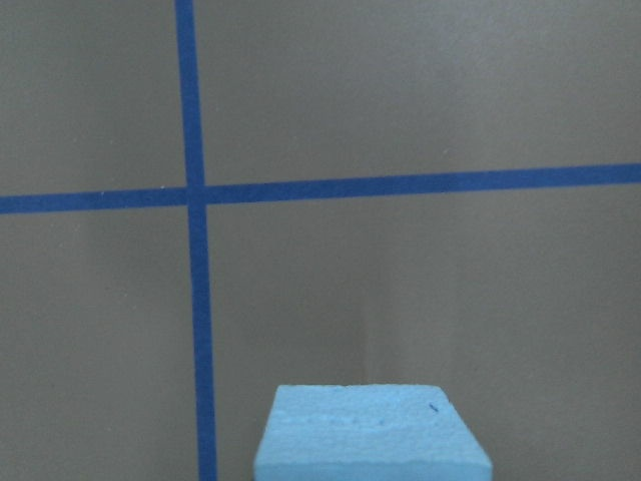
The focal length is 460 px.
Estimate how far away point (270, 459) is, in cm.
11.2
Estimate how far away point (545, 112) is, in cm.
23.2
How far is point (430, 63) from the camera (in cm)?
23.6
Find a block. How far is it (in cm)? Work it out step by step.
Location: (377, 431)
Endpoints: (264, 432), (471, 432)
Span in the image = 471 - 264 = 207 px
Physical span ≈ 5.6 cm
Distance = focal length × physical span / span in the image = 460 × 5.6 / 207 = 12.4 cm
